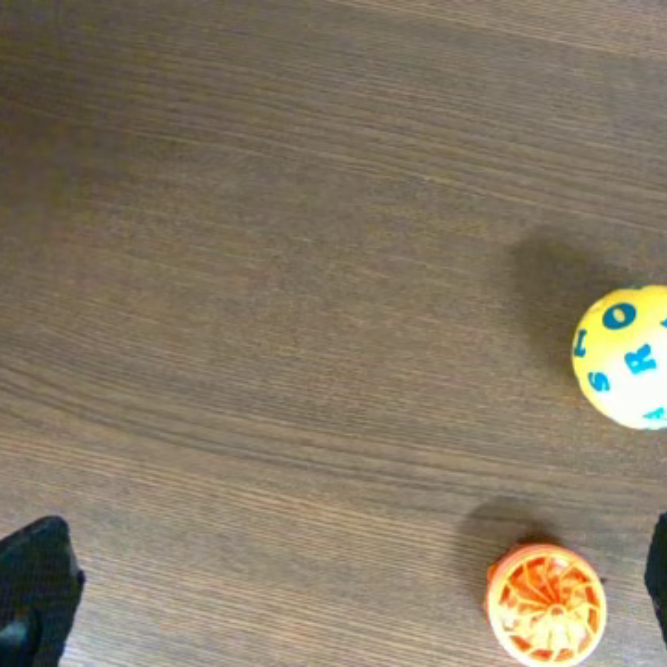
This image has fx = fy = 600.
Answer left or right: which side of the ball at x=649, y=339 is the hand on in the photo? left
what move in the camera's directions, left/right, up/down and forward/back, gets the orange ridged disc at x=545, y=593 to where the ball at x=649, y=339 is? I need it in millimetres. 39 to the right, then 112 up, then 15 back
